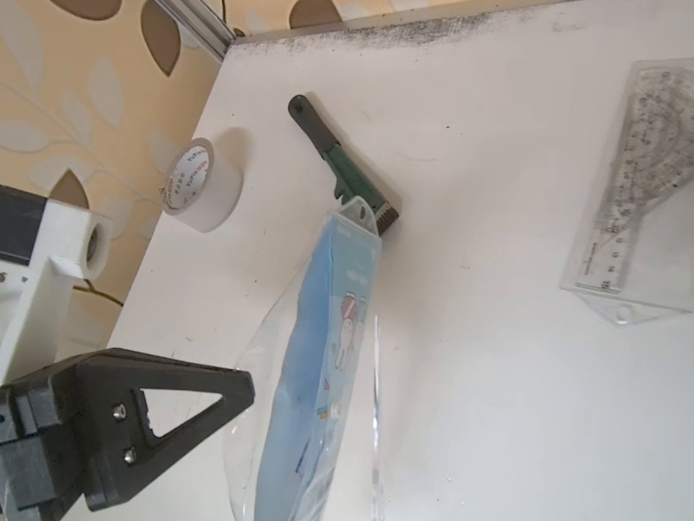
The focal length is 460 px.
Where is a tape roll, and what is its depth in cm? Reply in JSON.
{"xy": [202, 187], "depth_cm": 52.0}
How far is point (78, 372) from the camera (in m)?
0.22
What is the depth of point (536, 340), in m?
0.33
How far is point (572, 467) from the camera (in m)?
0.29
